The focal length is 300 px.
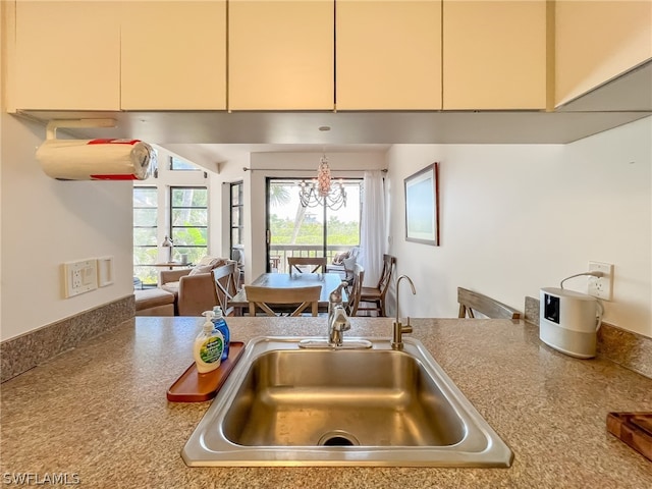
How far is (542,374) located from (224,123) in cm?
122

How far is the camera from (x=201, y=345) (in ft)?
2.64

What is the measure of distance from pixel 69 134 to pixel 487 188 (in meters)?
1.91

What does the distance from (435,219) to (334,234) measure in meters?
2.82

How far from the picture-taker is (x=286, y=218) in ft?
16.8

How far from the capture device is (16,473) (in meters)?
0.50

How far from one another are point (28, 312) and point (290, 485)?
2.95 feet

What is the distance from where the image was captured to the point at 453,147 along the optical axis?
7.07 ft

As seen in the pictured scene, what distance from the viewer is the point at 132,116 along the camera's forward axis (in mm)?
905

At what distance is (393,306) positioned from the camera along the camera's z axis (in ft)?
14.2

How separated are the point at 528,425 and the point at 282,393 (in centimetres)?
69

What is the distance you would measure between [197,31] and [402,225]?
3.19m

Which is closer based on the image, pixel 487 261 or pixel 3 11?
pixel 3 11

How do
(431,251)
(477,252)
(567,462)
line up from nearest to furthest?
1. (567,462)
2. (477,252)
3. (431,251)

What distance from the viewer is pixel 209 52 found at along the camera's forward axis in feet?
2.76

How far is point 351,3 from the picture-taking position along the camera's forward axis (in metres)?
0.84

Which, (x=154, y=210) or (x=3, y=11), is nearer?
(x=3, y=11)

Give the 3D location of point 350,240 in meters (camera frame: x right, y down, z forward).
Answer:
(0.44, -0.06, 5.22)

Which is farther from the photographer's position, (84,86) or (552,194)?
(552,194)

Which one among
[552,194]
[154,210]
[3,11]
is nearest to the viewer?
[3,11]

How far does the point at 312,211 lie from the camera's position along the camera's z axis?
5086mm

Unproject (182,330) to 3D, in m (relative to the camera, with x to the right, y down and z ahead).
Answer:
(-0.58, 0.35, 1.20)

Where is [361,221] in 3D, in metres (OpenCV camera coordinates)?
(0.58, -0.38, 4.91)
